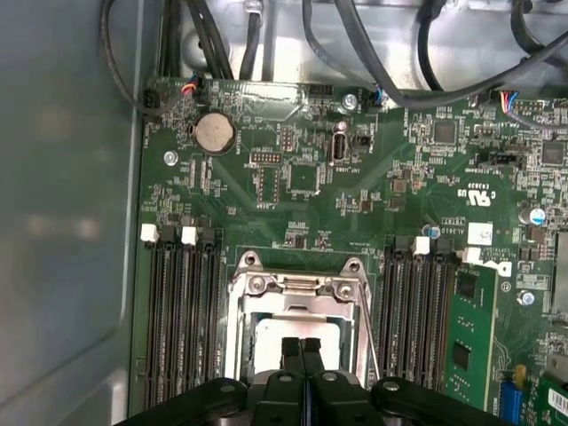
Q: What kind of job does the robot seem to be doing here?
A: Working on a computer motherboard
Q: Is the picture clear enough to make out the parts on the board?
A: Yes, it's well lit and the larger parts are easy to make out, though the tiny lettering is hard to read.
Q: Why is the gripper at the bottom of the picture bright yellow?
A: It isn't yellow; it's black.
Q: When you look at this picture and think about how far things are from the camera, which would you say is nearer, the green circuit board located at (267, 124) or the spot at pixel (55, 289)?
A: spot at pixel (55, 289)
